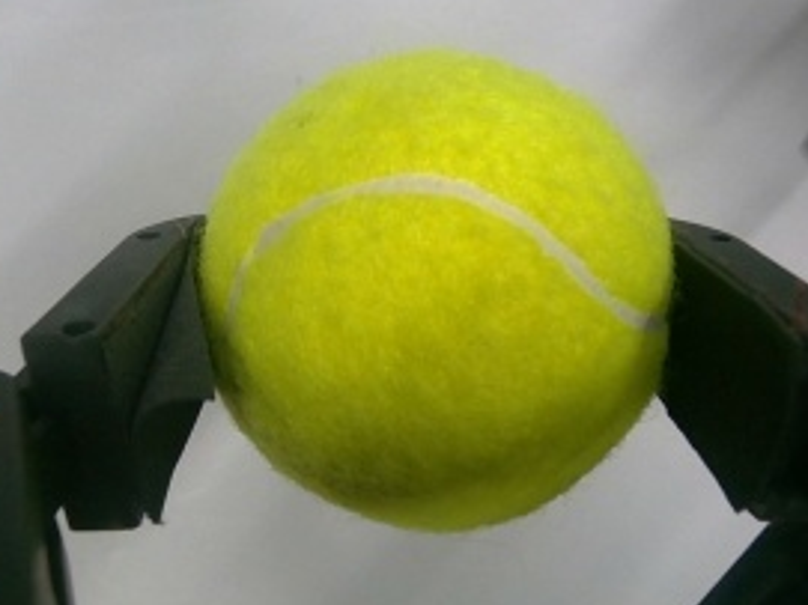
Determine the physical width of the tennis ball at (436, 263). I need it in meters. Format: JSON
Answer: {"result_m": 0.066}
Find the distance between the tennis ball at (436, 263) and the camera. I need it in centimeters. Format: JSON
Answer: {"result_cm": 7.7}
